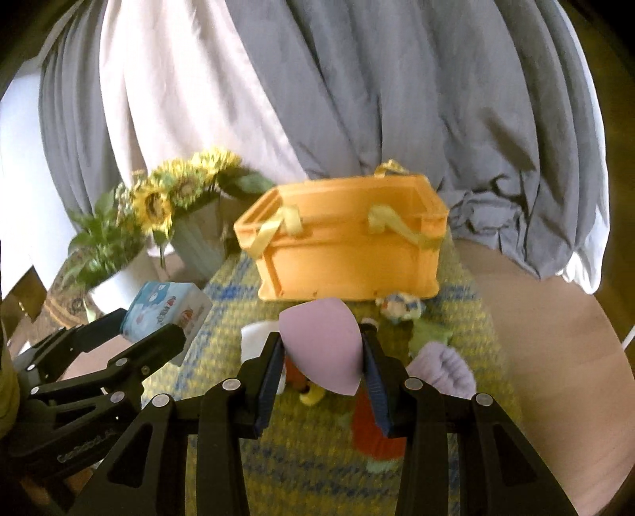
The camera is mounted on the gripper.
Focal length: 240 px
Query: Pixel (203,412) vs pixel (298,313): is the first one farther from the camera?
Result: no
Query: depth of pixel (387,393)
In centimeters, please. Round it.
Result: 7
Query: Who's closer to the camera, pixel (404,388) or pixel (295,335)?
Result: pixel (404,388)
Query: Pick the farther one: pixel (394,356) or pixel (256,120).
Result: pixel (256,120)
Query: If I drew a straight line from pixel (387,393) to pixel (298,313), how long would it be, in centimeters? Round it.
Result: 6
Query: Tell me the distance between pixel (394,356) and pixel (203,412). In centimeters, please. Round it.
Result: 27
